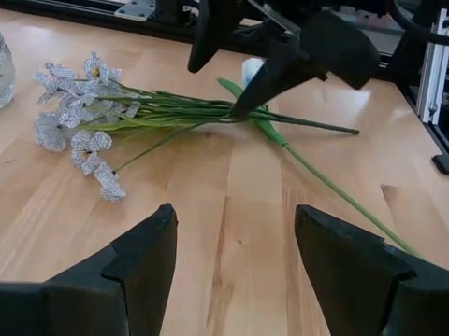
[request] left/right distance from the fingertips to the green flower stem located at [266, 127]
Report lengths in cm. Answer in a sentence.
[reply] To be in line with the green flower stem located at [266, 127], the fingertips should slide 5 cm to the right.
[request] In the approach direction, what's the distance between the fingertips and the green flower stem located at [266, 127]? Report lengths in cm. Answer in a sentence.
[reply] Ignoring sideways offset, the green flower stem located at [266, 127] is ahead of the fingertips along the tool axis by 22 cm.
